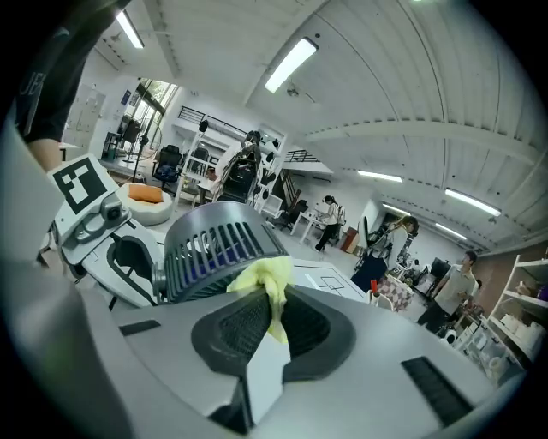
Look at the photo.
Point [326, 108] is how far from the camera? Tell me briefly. About 198 centimeters.
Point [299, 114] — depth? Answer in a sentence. The camera is 256 centimeters from point [299, 114].
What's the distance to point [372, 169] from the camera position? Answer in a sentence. I'd estimate 322 centimeters.
